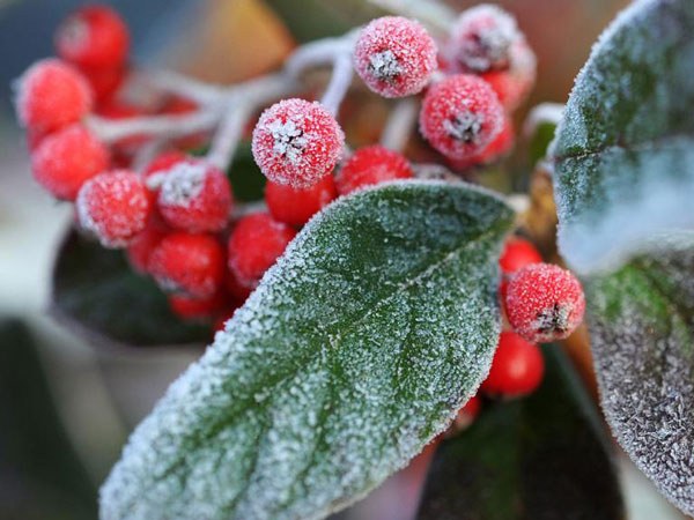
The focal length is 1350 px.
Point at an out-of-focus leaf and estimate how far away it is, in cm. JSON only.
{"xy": [115, 299], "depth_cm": 11.8}
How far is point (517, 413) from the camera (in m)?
0.108
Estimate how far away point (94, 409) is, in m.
0.156
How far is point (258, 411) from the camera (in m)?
0.082
